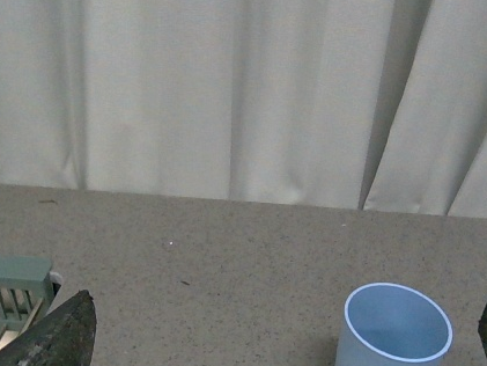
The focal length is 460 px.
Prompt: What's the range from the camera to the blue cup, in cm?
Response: 38.6 cm from the camera.

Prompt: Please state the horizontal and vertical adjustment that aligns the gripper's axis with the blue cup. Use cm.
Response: It needs 11.9 cm to the right and 21.3 cm down.

